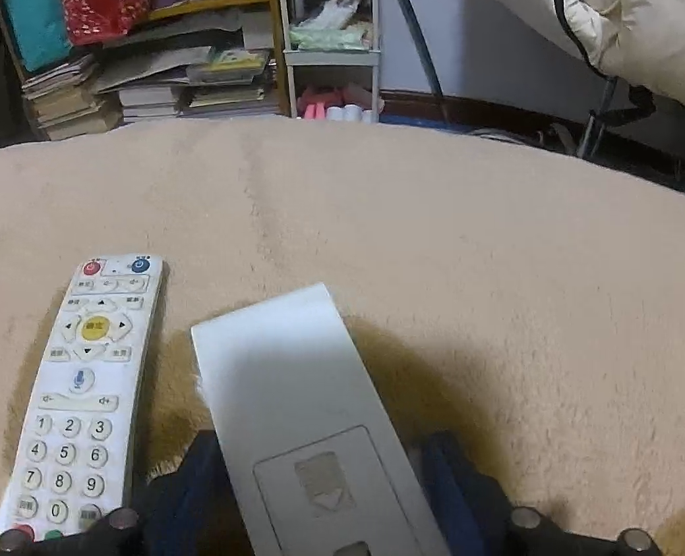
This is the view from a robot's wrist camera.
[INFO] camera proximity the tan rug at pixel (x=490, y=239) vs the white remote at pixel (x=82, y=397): white remote
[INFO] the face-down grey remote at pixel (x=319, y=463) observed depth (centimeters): 9.7
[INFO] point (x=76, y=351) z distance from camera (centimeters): 11.7
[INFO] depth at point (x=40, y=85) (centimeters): 69.3
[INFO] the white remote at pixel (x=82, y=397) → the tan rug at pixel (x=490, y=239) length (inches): 6.9
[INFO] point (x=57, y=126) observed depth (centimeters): 79.9
